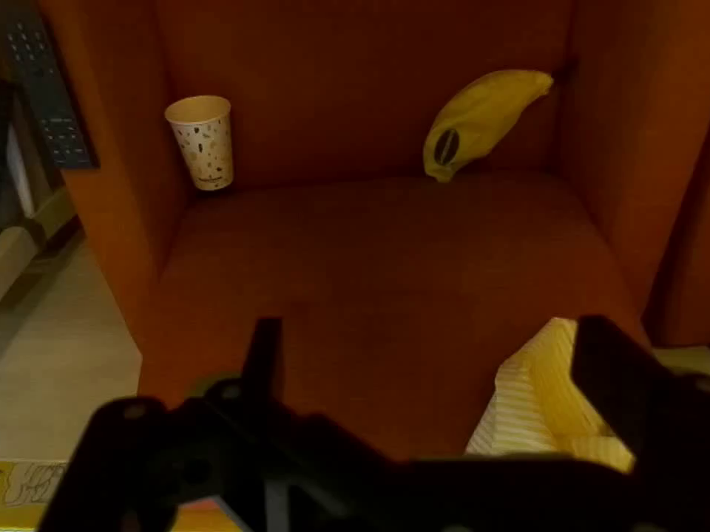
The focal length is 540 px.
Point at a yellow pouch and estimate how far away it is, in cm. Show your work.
Pixel: (475, 119)
Endpoints: (425, 172), (524, 70)
Span in pixels = sqrt((524 - 425)^2 + (172 - 70)^2) = 142 px
Physical span ≈ 18.8 cm
Distance from the camera = focal length * physical span / span in pixels = 540 * 18.8 / 142 = 71.5 cm
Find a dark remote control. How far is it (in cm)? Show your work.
Pixel: (28, 43)
Endpoints: (24, 92), (63, 77)
Span in pixels = sqrt((63 - 24)^2 + (92 - 77)^2) = 42 px
Physical span ≈ 4.3 cm
Distance from the camera = focal length * physical span / span in pixels = 540 * 4.3 / 42 = 55.3 cm
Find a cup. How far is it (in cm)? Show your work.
Pixel: (199, 113)
Endpoints: (196, 96), (200, 189)
Span in pixels = sqrt((200 - 196)^2 + (189 - 96)^2) = 93 px
Physical span ≈ 12.9 cm
Distance from the camera = focal length * physical span / span in pixels = 540 * 12.9 / 93 = 74.9 cm
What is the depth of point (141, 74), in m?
0.672
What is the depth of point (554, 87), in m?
0.763
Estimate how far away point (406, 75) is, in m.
0.746
